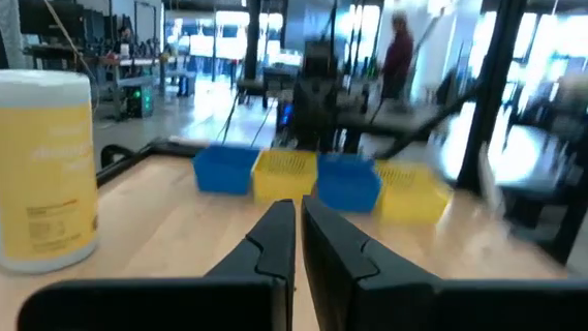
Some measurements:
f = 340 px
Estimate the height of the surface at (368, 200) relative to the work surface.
approximately 3.2 cm
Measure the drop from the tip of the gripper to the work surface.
approximately 20.8 cm
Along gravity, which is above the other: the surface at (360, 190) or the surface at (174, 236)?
the surface at (360, 190)
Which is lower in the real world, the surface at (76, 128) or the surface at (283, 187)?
the surface at (283, 187)
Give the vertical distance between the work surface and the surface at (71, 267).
approximately 0.0 cm
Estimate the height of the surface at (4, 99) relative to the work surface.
approximately 19.4 cm
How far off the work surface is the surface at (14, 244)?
approximately 4.0 cm
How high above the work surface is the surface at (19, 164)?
approximately 13.0 cm
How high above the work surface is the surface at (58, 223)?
approximately 5.9 cm
